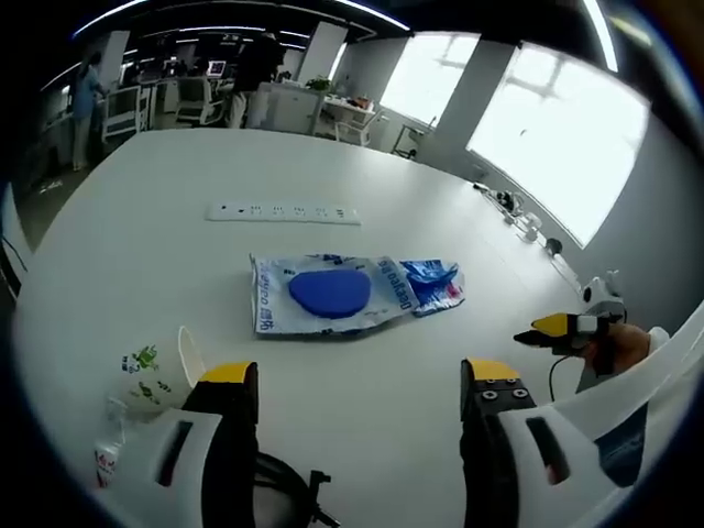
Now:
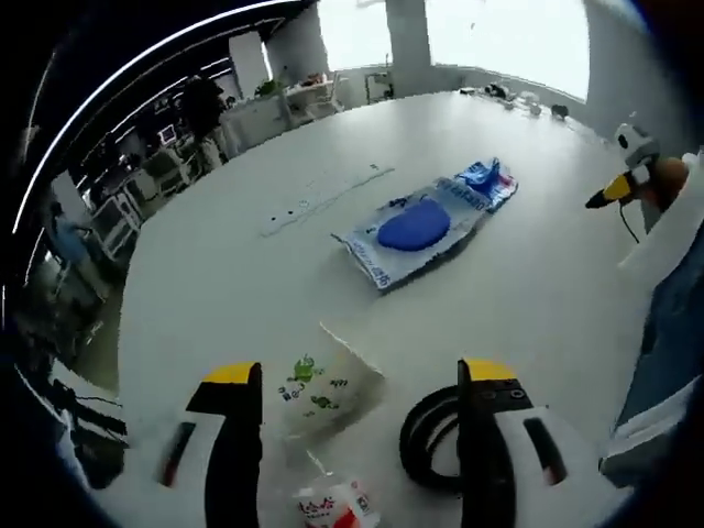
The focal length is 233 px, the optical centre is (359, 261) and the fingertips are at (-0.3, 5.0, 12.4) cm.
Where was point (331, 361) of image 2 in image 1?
[166, 365]
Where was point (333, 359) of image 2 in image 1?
[169, 364]
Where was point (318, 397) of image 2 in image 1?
[144, 385]
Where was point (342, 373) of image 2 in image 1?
[169, 380]
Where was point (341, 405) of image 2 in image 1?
[161, 404]
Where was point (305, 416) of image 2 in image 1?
[130, 392]
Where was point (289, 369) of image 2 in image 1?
[138, 348]
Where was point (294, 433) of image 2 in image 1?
[117, 398]
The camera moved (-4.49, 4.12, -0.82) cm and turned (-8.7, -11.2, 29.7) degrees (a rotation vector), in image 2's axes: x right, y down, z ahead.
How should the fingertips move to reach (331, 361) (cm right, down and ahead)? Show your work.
Match in image 1: (166, 365)
Lens distortion: too large to triangulate
Estimated depth ≈ 15.9 cm
Right of the camera ≈ -2.1 cm
Down from the camera ≈ 7.3 cm
From the fingertips = (right, down, depth) - fingertips = (-2.1, 7.3, 15.9) - (-0.3, 5.0, 12.4) = (-1.8, 2.3, 3.5) cm
Between the fingers? no
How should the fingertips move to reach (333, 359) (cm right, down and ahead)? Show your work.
Match in image 1: (169, 364)
Lens distortion: too large to triangulate
Estimated depth ≈ 16.0 cm
Right of the camera ≈ -1.9 cm
Down from the camera ≈ 7.2 cm
From the fingertips = (right, down, depth) - fingertips = (-1.9, 7.2, 16.0) - (-0.3, 5.0, 12.4) = (-1.6, 2.2, 3.6) cm
Between the fingers? no
